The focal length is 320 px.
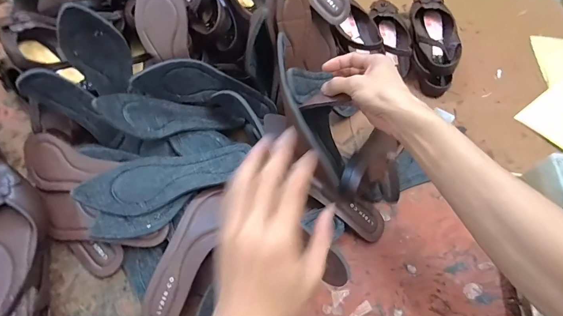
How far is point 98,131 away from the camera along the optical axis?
54.9 centimetres

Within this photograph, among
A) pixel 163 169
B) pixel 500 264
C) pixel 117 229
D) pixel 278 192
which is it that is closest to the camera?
pixel 278 192

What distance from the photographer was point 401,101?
1.136ft

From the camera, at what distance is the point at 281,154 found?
11.69 inches

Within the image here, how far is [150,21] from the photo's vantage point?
50.9cm

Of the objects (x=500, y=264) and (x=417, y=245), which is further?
(x=417, y=245)

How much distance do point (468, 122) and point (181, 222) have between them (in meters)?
0.566

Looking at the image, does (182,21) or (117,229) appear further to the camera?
(182,21)

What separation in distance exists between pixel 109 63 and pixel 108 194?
0.213 metres

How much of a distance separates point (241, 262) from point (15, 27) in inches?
24.28

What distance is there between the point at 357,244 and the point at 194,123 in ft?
1.106

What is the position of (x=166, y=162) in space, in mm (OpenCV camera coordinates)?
(-178, 8, 494)

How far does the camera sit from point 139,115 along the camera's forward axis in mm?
498

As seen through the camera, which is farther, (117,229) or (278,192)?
(117,229)

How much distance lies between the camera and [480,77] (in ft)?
2.259

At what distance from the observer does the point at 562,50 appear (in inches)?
29.71

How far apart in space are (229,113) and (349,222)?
11.51 inches

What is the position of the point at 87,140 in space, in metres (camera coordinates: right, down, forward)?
(-0.367, -0.033, 0.602)

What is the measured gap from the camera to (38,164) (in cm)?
52.1

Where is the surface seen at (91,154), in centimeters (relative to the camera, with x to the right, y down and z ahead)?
(-29.8, -0.6, 50.0)

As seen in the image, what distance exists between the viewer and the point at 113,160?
505mm

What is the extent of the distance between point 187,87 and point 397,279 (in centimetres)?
45.3

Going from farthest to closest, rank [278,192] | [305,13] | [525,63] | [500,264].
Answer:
[525,63] > [305,13] > [500,264] > [278,192]
